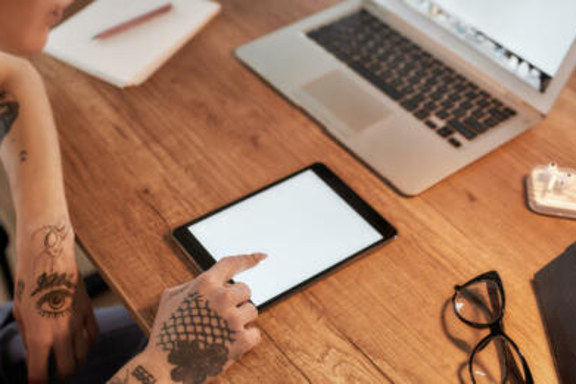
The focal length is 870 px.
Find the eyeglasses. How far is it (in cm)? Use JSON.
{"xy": [497, 343], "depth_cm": 87.0}
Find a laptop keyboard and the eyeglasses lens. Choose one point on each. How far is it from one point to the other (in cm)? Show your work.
Laptop keyboard: pixel (413, 77), depth ~ 109.7 cm
Eyeglasses lens: pixel (497, 364), depth ~ 85.6 cm
Offset in the image plane ~ 31.6 cm
Depth offset = 109.7 - 85.6 = 24.1 cm
Distance = sqrt(offset in the image plane**2 + depth offset**2) = sqrt(31.6**2 + 24.1**2) = 39.7 cm
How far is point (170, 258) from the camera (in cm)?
92.4
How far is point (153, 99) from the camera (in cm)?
108.7
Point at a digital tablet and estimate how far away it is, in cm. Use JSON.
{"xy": [288, 231], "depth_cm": 93.2}
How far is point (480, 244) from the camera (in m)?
0.94
